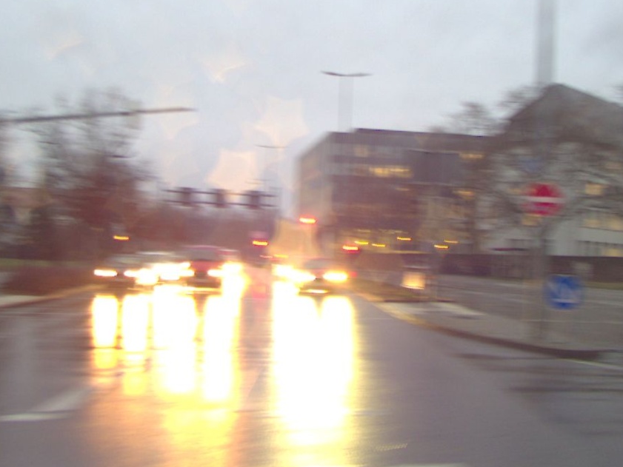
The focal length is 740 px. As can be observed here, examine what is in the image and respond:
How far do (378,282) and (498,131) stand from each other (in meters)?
42.1

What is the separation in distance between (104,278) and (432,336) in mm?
18028

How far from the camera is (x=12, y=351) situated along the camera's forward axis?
10.8 m

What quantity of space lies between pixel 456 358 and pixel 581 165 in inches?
2443

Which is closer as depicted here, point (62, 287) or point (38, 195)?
point (62, 287)

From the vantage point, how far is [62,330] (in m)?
14.0

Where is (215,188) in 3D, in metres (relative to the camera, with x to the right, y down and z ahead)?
(-9.30, -4.10, 69.86)

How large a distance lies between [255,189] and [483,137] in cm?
2241

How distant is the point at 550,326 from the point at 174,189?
5689 cm

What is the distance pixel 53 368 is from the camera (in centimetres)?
938

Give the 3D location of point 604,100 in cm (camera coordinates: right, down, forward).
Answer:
(2227, -979, 5809)

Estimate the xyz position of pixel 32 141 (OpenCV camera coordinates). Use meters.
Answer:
(-28.64, -9.07, 74.01)

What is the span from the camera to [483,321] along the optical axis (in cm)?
1585

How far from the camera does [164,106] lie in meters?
21.6

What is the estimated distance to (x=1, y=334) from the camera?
516 inches

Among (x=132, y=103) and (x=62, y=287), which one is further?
(x=62, y=287)

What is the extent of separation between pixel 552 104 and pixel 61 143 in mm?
48984

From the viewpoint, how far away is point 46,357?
10.4 meters

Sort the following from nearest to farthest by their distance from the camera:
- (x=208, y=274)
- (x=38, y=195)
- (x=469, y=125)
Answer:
1. (x=208, y=274)
2. (x=38, y=195)
3. (x=469, y=125)

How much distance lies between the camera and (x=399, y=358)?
35.7 feet

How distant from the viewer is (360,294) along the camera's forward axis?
90.1 ft

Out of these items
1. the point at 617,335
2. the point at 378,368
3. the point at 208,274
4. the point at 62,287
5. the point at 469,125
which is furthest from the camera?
the point at 469,125

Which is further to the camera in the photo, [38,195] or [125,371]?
[38,195]
